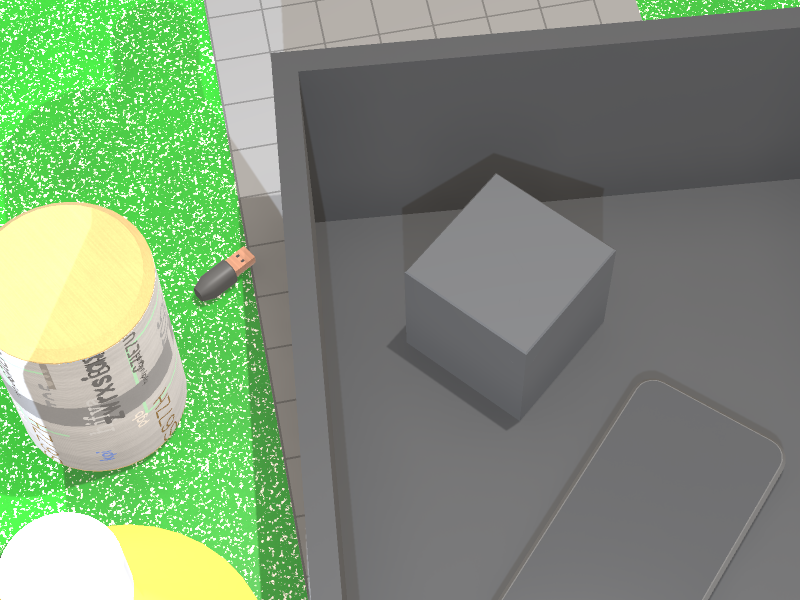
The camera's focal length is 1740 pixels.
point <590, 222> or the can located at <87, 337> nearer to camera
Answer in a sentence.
Of point <590, 222> and the can located at <87, 337>, nearest the camera position is the can located at <87, 337>.
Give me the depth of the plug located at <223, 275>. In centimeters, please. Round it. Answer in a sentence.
The camera sees the plug located at <223, 275> at a depth of 79 cm.
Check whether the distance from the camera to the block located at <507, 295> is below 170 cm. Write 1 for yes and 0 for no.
1
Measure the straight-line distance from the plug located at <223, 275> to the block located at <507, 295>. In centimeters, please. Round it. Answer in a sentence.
As the crow flies, the plug located at <223, 275> to the block located at <507, 295> is 14 cm.
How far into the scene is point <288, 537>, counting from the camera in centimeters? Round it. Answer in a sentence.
The picture puts point <288, 537> at a depth of 75 cm.
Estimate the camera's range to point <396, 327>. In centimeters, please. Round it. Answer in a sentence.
Along the camera's viewing axis, point <396, 327> is 79 cm out.
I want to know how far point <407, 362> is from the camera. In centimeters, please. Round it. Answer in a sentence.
The distance from the camera to point <407, 362> is 78 cm.
